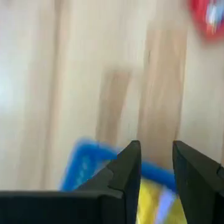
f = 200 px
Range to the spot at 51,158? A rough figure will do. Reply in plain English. The camera is 0.23 m from the spot at 51,158.
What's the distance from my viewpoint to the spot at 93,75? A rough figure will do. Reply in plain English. Close to 0.23 m.
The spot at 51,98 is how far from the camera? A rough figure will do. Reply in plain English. The depth is 0.24 m.
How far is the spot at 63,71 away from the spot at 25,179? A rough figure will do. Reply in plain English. Close to 0.13 m.
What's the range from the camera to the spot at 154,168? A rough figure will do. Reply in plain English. The spot at 154,168 sits about 0.21 m away.
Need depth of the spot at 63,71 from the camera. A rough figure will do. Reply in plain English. Looks like 0.24 m.
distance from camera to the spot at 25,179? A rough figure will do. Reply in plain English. Roughly 0.24 m.
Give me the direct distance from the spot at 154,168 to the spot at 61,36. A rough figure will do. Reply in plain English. About 0.18 m.
